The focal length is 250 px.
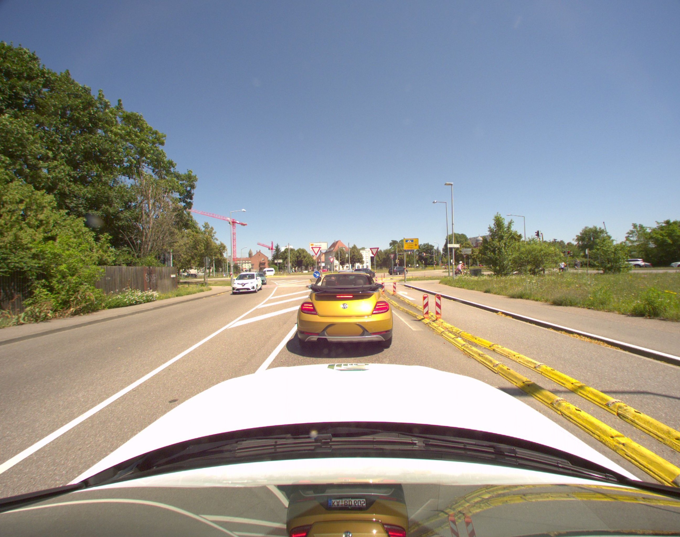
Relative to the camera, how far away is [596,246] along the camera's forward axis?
2393 cm

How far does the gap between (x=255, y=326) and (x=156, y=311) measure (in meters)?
7.23

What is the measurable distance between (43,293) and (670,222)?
72550mm

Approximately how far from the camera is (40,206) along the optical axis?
11.5m

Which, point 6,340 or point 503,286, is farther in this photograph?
point 503,286

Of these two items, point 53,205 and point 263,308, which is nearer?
point 263,308

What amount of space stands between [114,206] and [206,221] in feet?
72.9

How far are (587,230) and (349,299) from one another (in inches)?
3818

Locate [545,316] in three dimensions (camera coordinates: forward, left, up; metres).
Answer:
(7.04, -5.54, -1.34)

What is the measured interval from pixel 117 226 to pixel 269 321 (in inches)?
723

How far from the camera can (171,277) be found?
58.5ft

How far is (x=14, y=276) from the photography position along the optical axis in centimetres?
866

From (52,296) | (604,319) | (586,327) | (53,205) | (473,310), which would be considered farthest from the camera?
(53,205)

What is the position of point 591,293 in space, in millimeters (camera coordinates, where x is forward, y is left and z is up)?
(8664, -8388, -900)

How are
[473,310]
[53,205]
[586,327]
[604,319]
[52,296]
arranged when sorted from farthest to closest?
[53,205] → [52,296] → [473,310] → [604,319] → [586,327]

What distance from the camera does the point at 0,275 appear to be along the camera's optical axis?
27.4 ft

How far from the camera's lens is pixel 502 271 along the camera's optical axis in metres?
24.2

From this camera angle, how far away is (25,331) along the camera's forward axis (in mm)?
7361

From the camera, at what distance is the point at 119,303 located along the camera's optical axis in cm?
1217

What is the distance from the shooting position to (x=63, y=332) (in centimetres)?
771

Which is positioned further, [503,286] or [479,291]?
[479,291]

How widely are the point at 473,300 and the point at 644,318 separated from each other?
491cm

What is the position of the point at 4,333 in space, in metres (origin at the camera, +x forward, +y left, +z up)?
(7.06, 9.44, -1.82)
